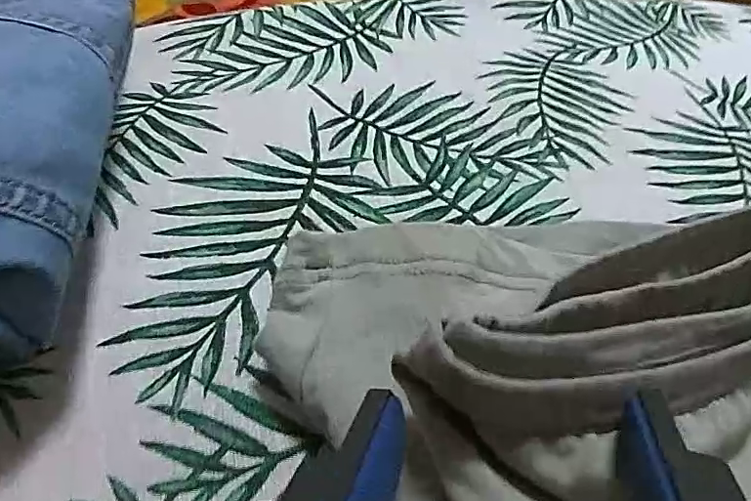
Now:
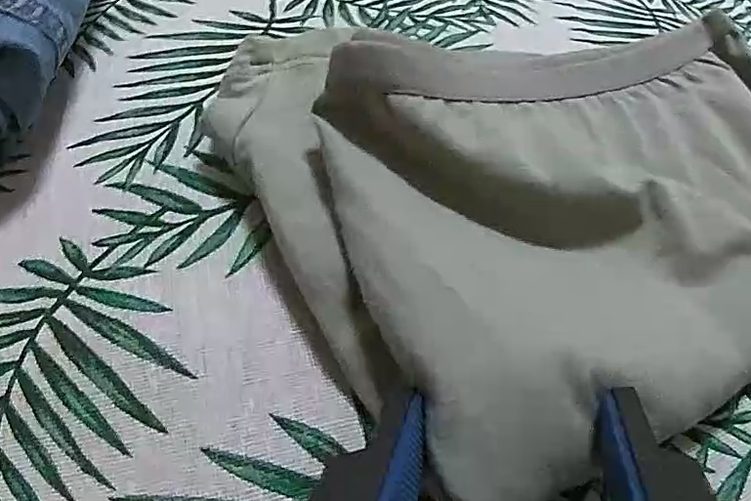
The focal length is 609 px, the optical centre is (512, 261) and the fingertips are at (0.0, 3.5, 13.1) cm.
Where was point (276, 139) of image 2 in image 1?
[347, 373]
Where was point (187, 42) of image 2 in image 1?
[221, 192]
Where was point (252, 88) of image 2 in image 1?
[311, 302]
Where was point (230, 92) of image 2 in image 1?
[286, 303]
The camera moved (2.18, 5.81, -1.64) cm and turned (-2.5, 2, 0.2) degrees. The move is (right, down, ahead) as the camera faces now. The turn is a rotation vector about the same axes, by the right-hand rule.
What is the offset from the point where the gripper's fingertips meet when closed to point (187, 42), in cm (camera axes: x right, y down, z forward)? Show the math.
Match in image 1: (221, 192)
Lens distortion: too large to triangulate
Depth by eye ≈ 21.6 cm
Right of the camera ≈ -13.6 cm
Down from the camera ≈ -9.2 cm
From the fingertips = (right, down, depth) − fingertips = (-13.6, -9.2, 21.6) − (0.0, 3.5, 13.1) = (-13.6, -12.7, 8.5) cm
If I closed now, would that point be between the fingertips? no
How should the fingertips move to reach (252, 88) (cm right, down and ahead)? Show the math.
Match in image 1: (311, 302)
Lens distortion: too large to triangulate
Depth by eye ≈ 17.1 cm
Right of the camera ≈ -8.1 cm
Down from the camera ≈ -5.4 cm
From the fingertips = (right, down, depth) − fingertips = (-8.1, -5.4, 17.1) − (0.0, 3.5, 13.1) = (-8.1, -8.9, 4.0) cm
If I closed now, would that point be between the fingertips? no
